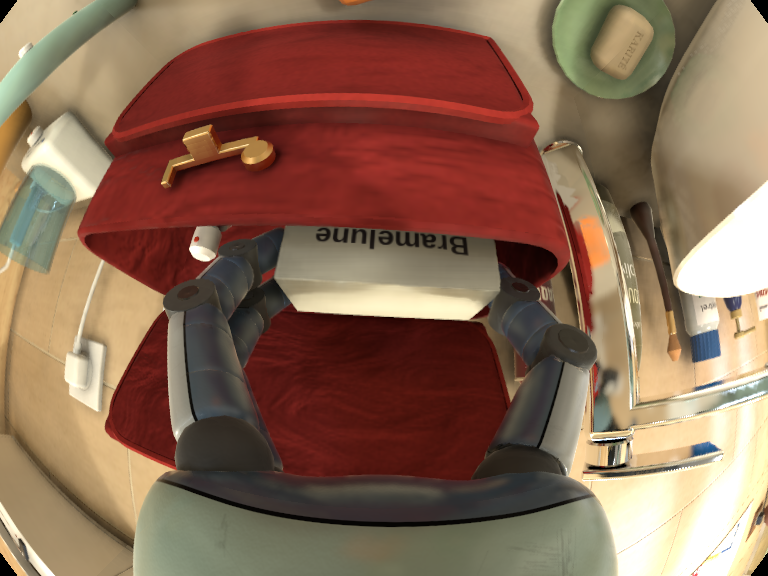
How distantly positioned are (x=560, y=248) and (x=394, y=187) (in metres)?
0.064

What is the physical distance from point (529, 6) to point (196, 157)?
214 mm

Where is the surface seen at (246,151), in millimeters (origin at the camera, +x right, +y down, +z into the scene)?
(-48, -47, 81)

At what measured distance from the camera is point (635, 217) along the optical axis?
267 millimetres

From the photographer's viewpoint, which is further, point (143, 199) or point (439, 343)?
point (439, 343)

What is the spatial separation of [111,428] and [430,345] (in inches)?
8.58

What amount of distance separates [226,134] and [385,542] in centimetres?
13.5

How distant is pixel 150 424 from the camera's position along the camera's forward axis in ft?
0.359

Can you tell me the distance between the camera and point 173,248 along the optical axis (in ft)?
0.595

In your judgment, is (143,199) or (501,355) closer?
(143,199)

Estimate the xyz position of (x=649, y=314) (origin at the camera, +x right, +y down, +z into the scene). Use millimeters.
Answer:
(347, 35, 250)

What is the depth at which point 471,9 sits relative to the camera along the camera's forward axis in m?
0.112

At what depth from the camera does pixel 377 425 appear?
0.133m

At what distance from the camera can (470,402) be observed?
145 mm

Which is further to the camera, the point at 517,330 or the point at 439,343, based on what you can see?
the point at 439,343

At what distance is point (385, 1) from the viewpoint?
11.3cm

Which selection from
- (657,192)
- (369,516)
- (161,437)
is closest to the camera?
(369,516)

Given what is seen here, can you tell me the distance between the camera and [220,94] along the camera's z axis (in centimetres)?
8.9

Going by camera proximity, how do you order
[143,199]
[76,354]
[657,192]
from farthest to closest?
[76,354] > [657,192] > [143,199]

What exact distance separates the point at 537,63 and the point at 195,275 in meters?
0.318

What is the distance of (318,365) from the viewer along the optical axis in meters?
0.158

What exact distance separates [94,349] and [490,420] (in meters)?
0.417

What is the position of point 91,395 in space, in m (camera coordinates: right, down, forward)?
(-0.351, 0.129, 0.186)
